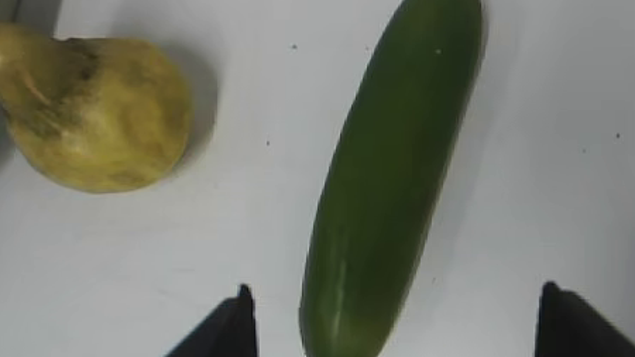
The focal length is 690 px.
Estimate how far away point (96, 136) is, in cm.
28.0
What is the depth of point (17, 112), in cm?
27.3
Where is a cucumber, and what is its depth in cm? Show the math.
Pixel: (392, 153)
Edge pixels: (333, 159), (438, 191)
Apparent size = sqrt((438 - 333)**2 + (191 - 159)**2) = 110 px
Real size ~ 4.8 cm
Distance = focal length * real size / apparent size = 690 * 4.8 / 110 = 30.1 cm
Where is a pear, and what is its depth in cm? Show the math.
Pixel: (98, 107)
Edge pixels: (67, 185), (86, 39)
Apparent size = sqrt((86 - 67)**2 + (185 - 39)**2) = 147 px
Real size ~ 6.1 cm
Distance = focal length * real size / apparent size = 690 * 6.1 / 147 = 28.6 cm
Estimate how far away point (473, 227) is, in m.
0.315
